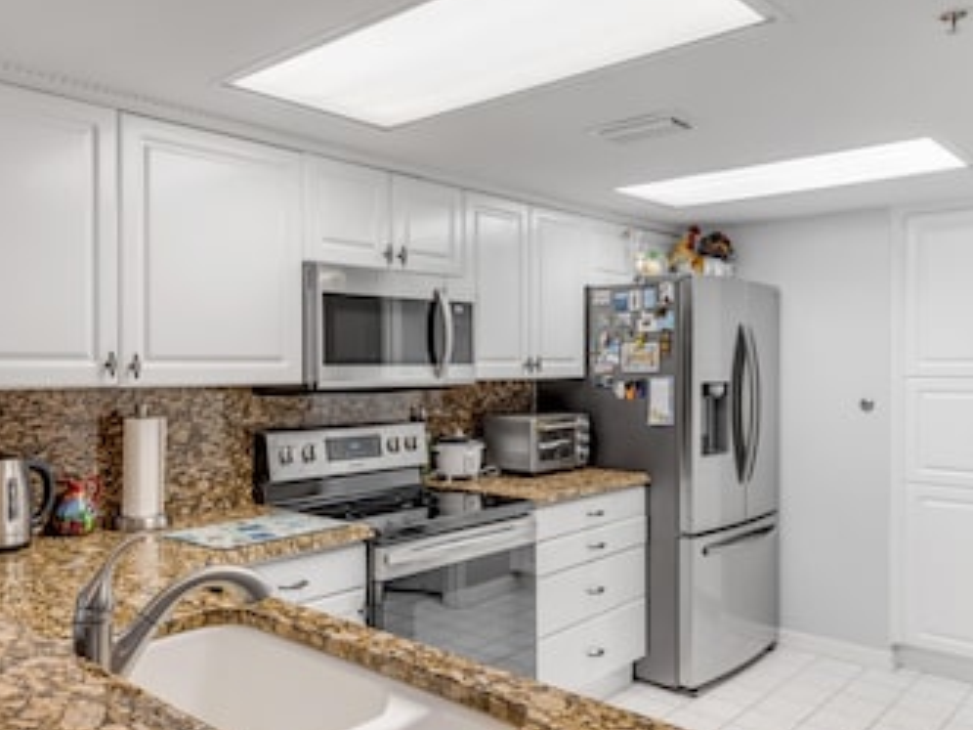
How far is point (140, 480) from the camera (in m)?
2.58
